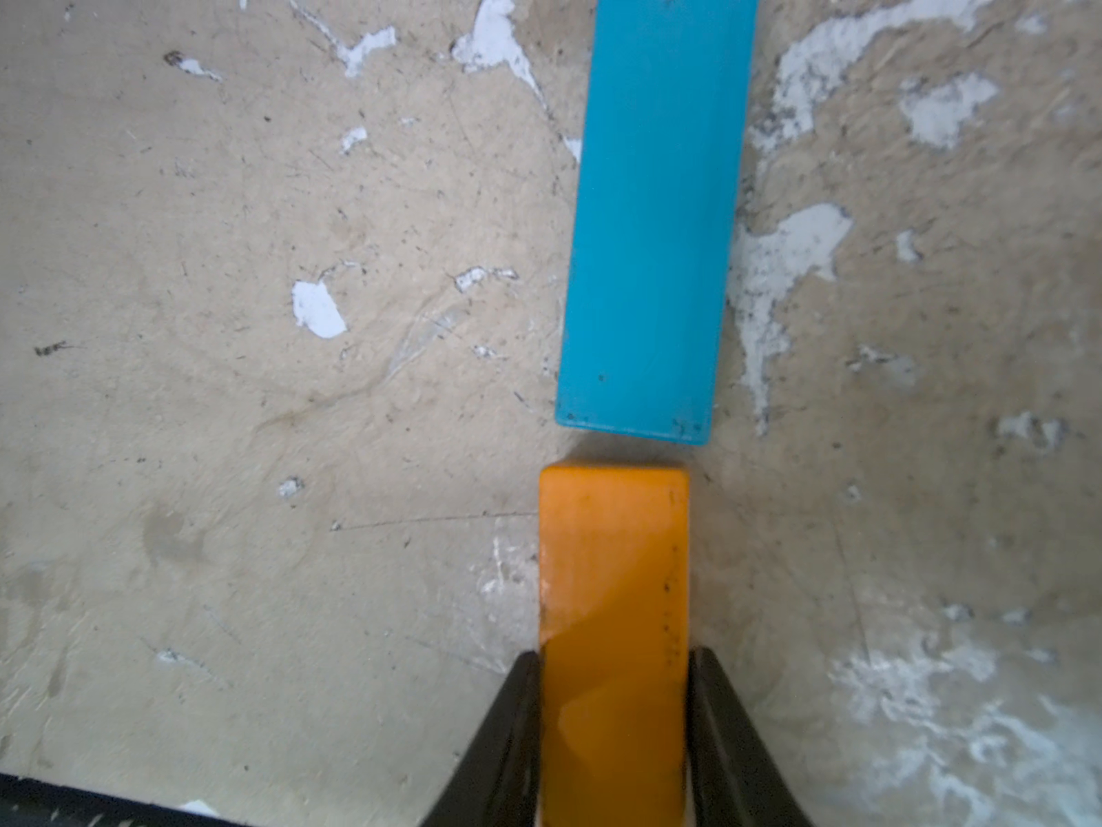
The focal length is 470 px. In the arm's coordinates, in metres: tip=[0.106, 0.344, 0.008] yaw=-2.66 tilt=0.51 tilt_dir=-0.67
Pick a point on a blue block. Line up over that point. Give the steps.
Blue block: pixel (650, 215)
Where the gripper would land: (612, 678)
Gap right in the image ≈ 0.008 m
Gap up in the image ≈ 0.084 m
Image right, in the arm's axes = (cos(yaw), sin(yaw)) = (cos(-2.66), sin(-2.66)) = (-0.886, -0.463)
Image up, in the arm's axes = (-sin(yaw), cos(yaw)) = (0.463, -0.886)
Move = gap right × image right + gap up × image up = 0.008 × (-0.886, -0.463) + 0.084 × (0.463, -0.886) = (0.032, -0.078) m
Target = tip + move = (0.106, 0.344) + (0.032, -0.078) = (0.138, 0.266) m
Distance to move = √(0.032² + (-0.078)²) = 0.084 m
Lined up already (within 0.02 m)? 0.084 ≥ 0.02, so no
